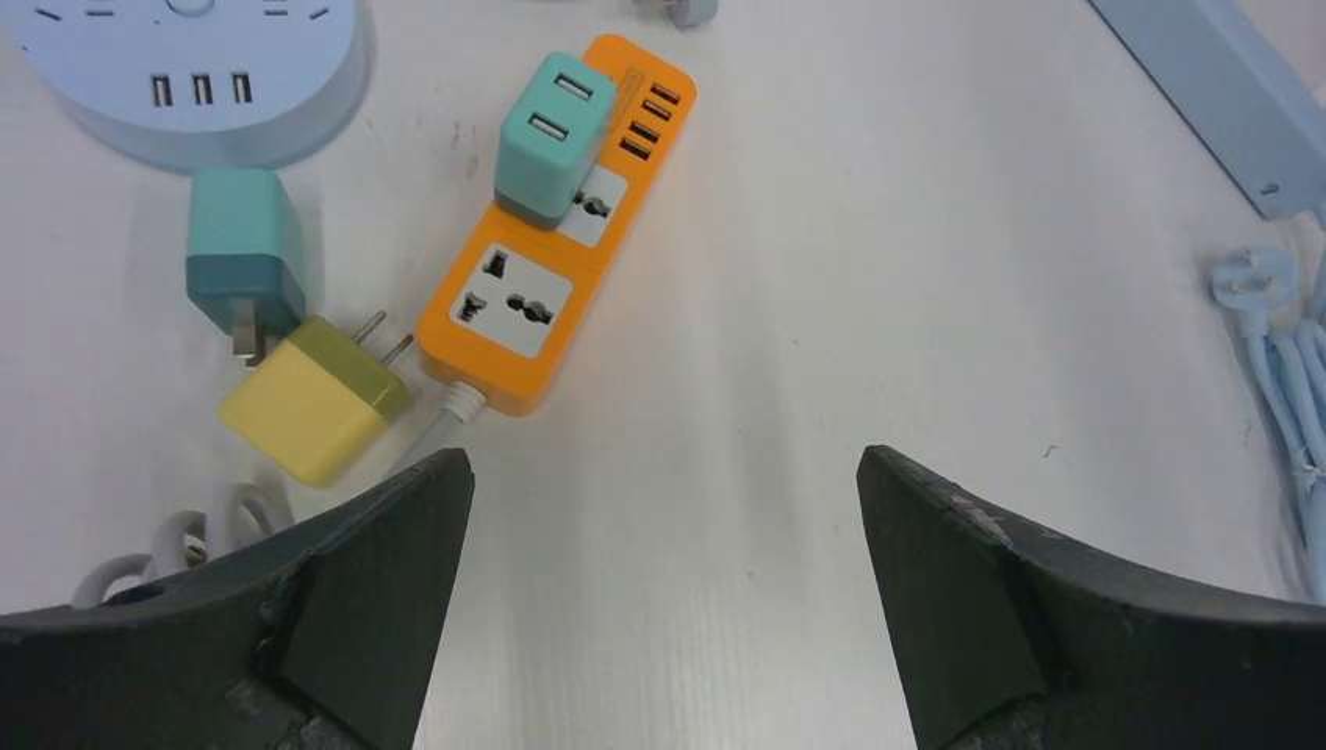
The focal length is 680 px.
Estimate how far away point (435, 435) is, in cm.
23.9
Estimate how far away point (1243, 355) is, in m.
0.377
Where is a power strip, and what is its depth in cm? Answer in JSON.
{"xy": [548, 274], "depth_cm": 24.6}
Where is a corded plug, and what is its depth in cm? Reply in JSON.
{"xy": [1259, 282], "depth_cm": 36.0}
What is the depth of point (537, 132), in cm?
20.8
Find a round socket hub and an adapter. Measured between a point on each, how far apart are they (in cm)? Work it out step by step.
Round socket hub: pixel (188, 78), depth ≈ 23.0 cm
Adapter: pixel (551, 141), depth ≈ 20.9 cm
Difference across the image ≈ 13.2 cm
Depth difference = 23.0 − 20.9 = 2.1 cm
Straight-line distance = √(difference across the image² + depth difference²) = √(13.2² + 2.1²) = 13.4 cm
